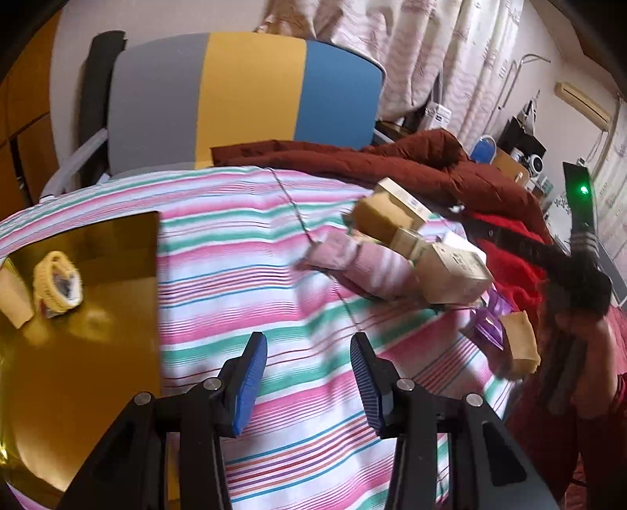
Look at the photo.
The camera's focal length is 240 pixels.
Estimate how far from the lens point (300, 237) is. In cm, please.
30.4
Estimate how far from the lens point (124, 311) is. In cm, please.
18.5
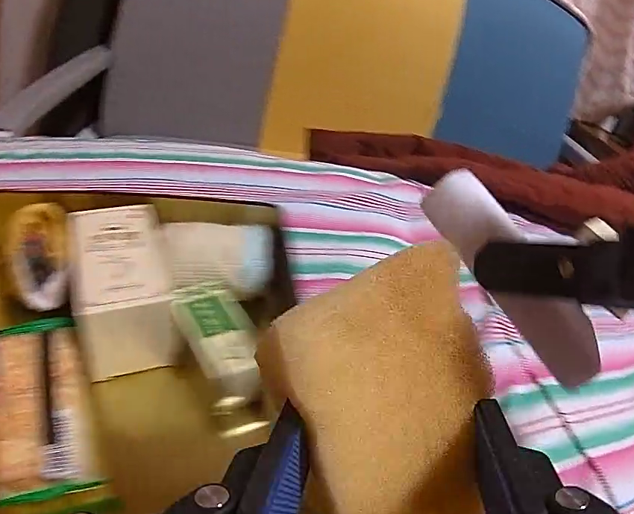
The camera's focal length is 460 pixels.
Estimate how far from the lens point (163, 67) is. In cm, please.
89.5
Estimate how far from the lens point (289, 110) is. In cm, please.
96.1
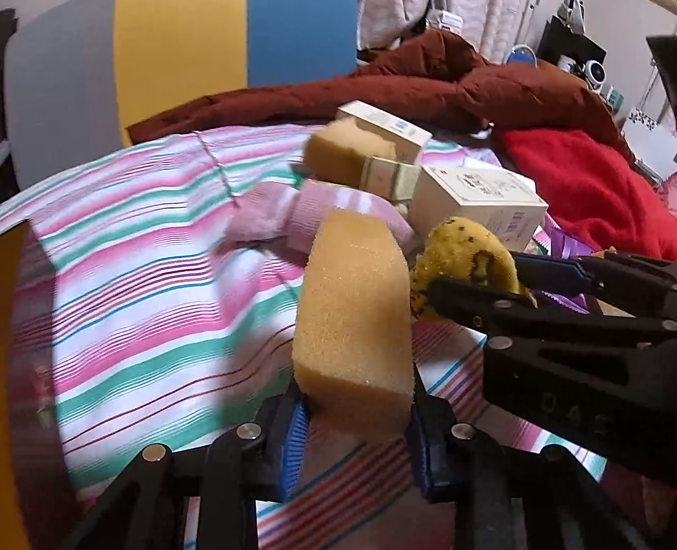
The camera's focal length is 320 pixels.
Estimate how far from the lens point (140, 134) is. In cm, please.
42.8
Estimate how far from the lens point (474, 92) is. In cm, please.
37.9
